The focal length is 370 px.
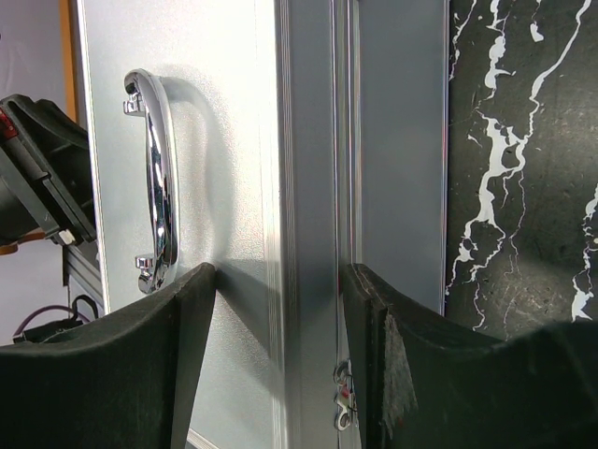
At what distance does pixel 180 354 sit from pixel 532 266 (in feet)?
0.667

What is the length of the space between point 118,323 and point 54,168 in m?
0.201

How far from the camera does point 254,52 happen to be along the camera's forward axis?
11.7cm

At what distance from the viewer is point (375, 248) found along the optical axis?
16.3 cm

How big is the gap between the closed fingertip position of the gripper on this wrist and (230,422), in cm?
6.9

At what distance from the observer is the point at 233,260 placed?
13.9 centimetres

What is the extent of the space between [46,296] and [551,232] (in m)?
0.874

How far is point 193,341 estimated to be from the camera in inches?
4.43

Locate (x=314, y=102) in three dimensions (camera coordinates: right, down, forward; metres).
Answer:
(0.005, -0.043, 0.125)

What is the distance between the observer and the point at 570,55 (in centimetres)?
19.1

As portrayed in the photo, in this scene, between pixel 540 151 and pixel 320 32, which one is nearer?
pixel 320 32

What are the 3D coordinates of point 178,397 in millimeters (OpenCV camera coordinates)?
(-32, 45, 98)

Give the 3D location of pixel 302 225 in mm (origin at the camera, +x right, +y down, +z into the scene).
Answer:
(1, -1, 126)

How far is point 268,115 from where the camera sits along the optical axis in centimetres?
11.7

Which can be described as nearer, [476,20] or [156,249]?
[156,249]

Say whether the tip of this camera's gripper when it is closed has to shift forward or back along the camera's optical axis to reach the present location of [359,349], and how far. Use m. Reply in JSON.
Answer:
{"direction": "back", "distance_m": 0.033}

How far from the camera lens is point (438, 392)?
2.29 inches

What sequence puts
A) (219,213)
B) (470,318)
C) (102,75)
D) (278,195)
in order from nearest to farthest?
1. (278,195)
2. (219,213)
3. (102,75)
4. (470,318)

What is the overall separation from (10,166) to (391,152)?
0.757 ft

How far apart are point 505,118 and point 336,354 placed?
170mm

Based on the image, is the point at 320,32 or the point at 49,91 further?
the point at 49,91

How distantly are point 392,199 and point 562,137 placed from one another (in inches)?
4.23

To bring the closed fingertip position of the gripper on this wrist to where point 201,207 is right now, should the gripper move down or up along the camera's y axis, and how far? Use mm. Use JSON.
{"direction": "up", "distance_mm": 25}

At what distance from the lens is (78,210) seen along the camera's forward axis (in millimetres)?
240

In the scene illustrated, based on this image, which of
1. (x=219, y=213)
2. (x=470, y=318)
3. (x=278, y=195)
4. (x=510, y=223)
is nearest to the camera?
(x=278, y=195)

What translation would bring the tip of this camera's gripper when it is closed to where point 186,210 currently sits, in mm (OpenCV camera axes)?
(-40, -24, 7)

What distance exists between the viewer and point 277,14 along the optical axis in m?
0.111
